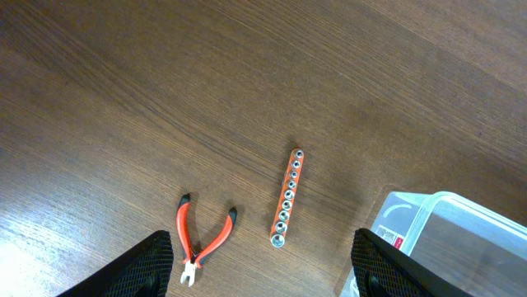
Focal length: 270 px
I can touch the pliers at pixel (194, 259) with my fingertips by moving 8.5 cm to the left, 19.2 cm down and 16.2 cm forward.
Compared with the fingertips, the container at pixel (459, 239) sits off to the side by 26.1 cm to the right.
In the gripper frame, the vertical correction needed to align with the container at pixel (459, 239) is 19.1 cm down.
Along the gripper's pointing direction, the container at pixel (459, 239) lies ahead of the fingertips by 19.4 cm.
